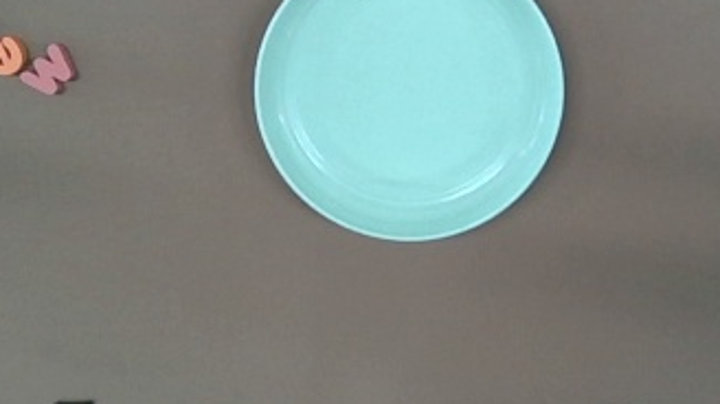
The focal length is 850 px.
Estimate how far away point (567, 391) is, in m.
0.618
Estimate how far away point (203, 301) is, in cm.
61.4
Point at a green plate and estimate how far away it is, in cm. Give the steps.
Position in the image: (407, 91)
Opposite edges: (253, 90), (565, 90)
Span in pixels = 565 - 253 = 312 px
True span ≈ 20.0 cm
Depth = focal length · true span / span in pixels = 850 · 20.0 / 312 = 54.5 cm
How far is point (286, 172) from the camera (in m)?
0.565
